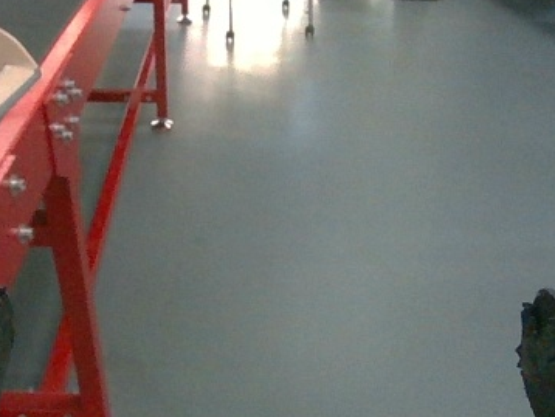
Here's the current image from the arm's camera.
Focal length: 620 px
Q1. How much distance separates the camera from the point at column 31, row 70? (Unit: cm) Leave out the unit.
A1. 35.7

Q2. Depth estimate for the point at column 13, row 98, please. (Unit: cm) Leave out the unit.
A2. 33.0

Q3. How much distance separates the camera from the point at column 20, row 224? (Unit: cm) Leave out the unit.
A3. 55.1

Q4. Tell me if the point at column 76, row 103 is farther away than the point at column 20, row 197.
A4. Yes.

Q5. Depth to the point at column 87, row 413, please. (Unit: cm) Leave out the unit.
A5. 110.8

